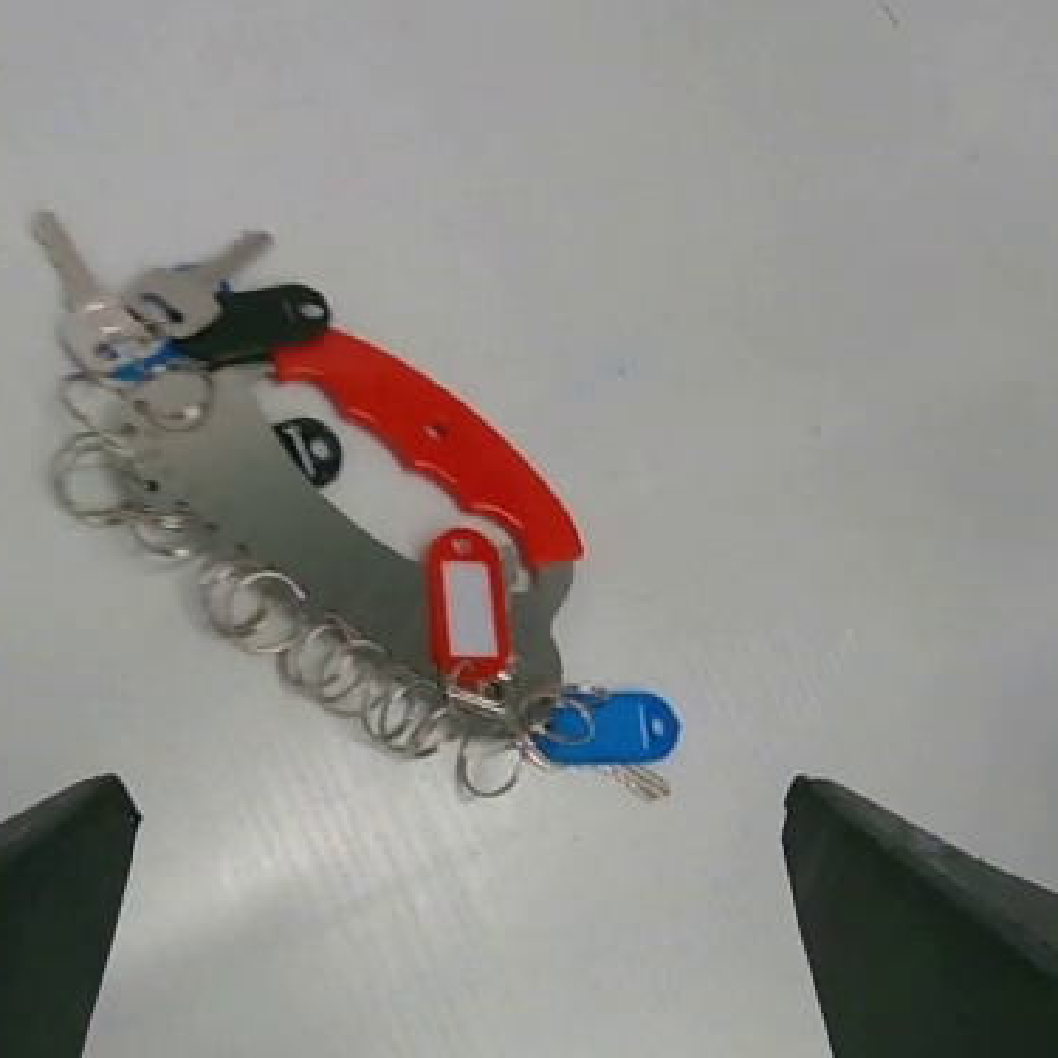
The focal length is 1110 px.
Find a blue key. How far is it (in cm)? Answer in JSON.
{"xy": [619, 729], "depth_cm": 33.4}
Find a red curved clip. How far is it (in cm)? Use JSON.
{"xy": [438, 438], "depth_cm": 33.7}
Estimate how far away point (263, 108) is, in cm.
34.2
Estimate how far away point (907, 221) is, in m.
0.423
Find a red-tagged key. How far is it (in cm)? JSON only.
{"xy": [469, 593], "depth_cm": 32.6}
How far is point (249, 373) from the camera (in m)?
0.323
